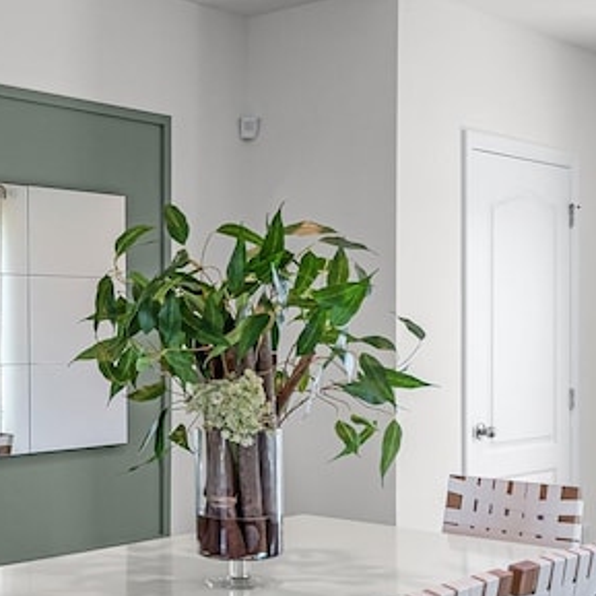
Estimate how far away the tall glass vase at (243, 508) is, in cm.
241.8
